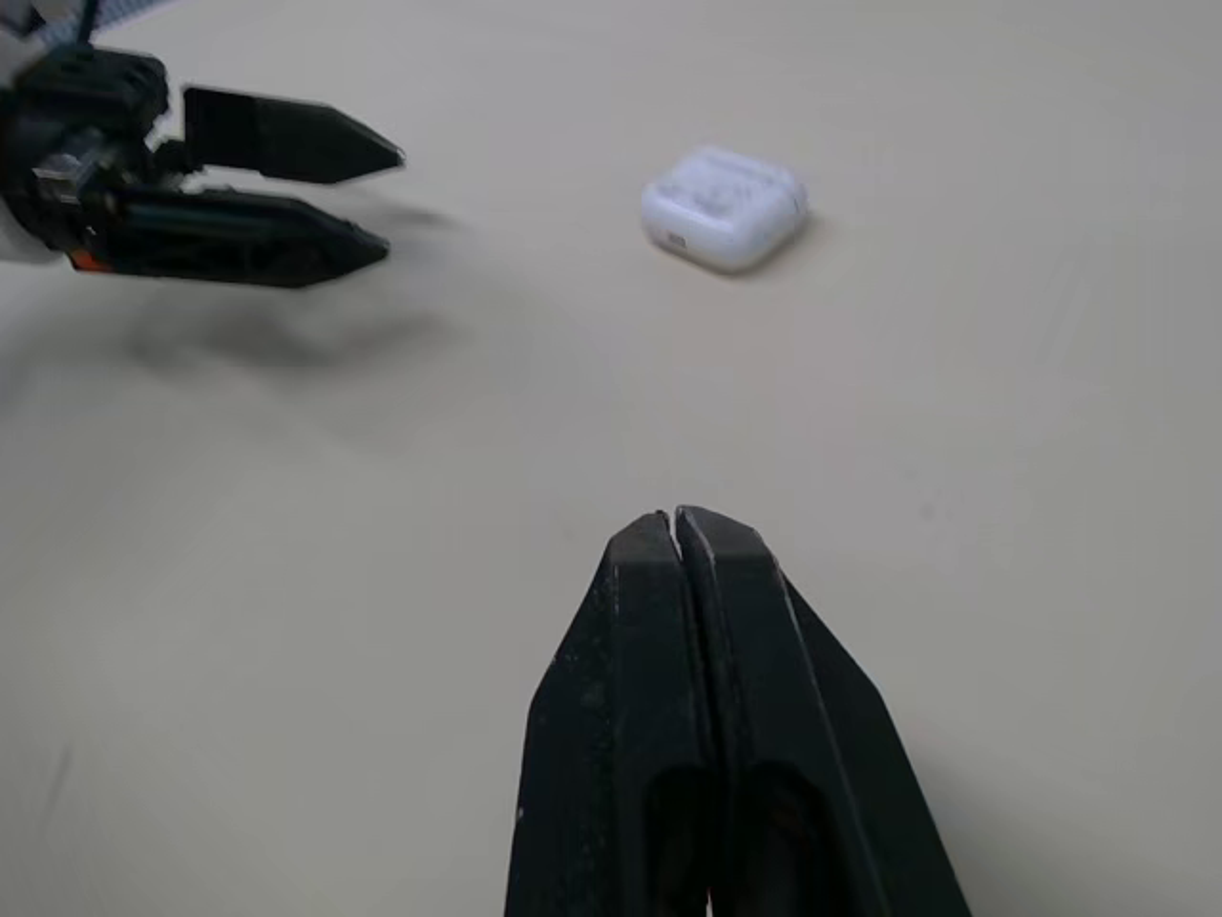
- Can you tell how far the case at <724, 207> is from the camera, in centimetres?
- 25.3 centimetres.
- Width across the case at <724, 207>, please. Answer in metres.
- 0.055 metres.
